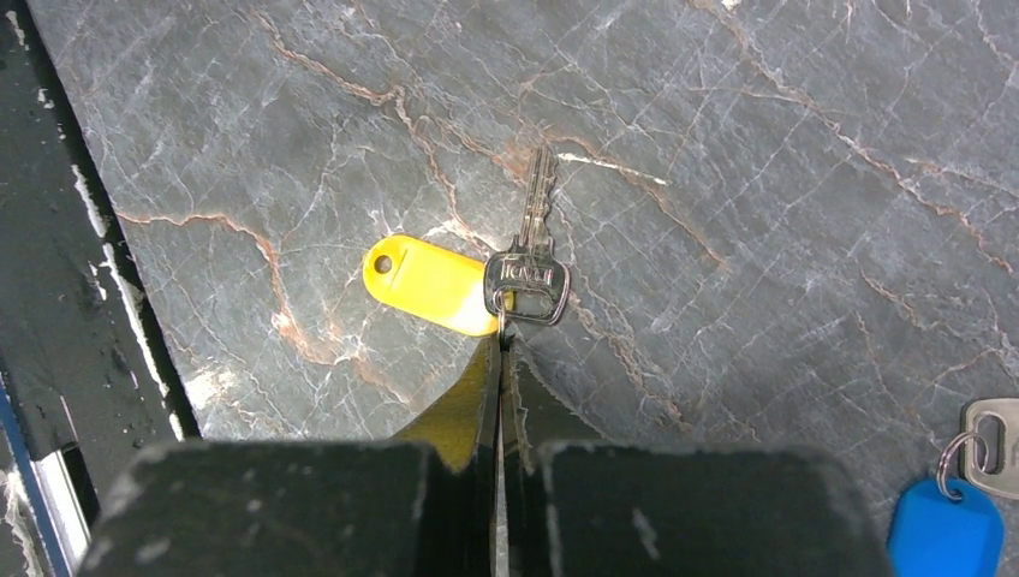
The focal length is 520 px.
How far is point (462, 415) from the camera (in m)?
0.089
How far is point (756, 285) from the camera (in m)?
0.145
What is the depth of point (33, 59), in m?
0.194
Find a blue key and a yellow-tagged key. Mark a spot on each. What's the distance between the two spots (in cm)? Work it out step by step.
Blue key: pixel (946, 537), depth ≈ 13.0 cm
Yellow-tagged key: pixel (422, 279), depth ≈ 15.9 cm
Gap across the image ≈ 15.1 cm
Depth gap = 15.9 - 13.0 = 2.9 cm
Straight-line distance = sqrt(gap across the image^2 + depth gap^2) = sqrt(15.1^2 + 2.9^2) = 15.4 cm
